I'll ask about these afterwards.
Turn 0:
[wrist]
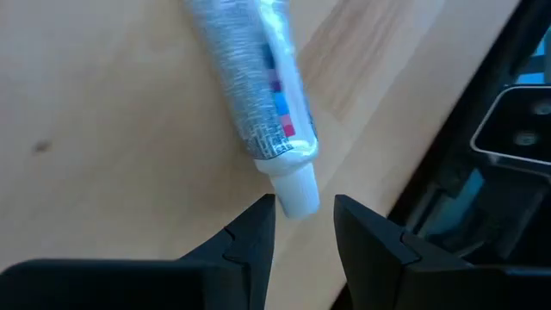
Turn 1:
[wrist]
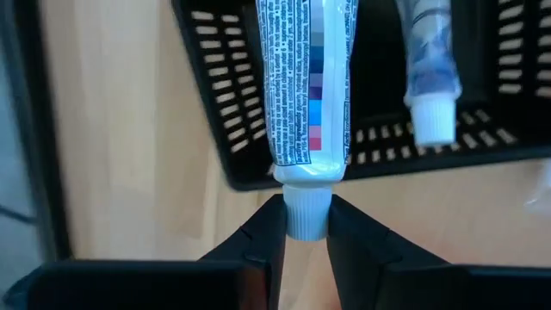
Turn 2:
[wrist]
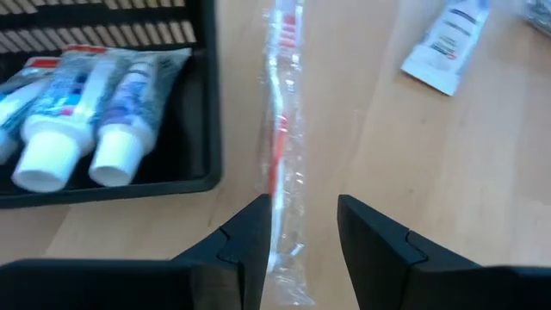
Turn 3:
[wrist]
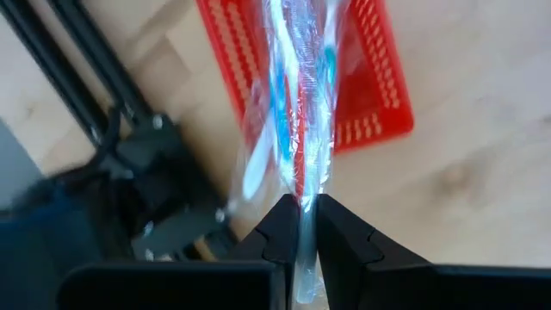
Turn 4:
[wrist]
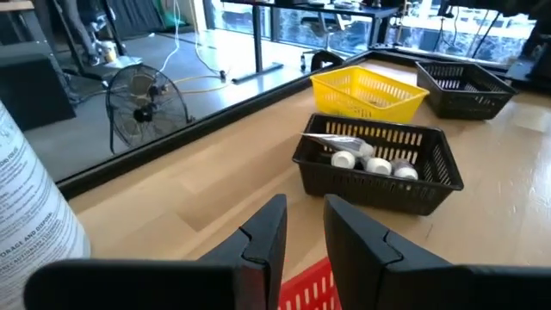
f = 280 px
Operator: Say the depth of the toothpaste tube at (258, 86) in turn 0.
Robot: 0.095 m.
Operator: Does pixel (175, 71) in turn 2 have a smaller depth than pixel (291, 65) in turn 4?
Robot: Yes.
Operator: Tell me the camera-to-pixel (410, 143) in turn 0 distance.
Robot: 0.148 m.
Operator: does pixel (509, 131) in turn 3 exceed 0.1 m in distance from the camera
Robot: Yes.
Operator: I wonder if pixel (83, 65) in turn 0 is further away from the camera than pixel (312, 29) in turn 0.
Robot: No.
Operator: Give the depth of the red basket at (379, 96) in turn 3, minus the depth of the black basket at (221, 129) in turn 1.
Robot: 0.060 m.
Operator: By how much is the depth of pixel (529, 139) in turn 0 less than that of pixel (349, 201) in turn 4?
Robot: 0.156 m.
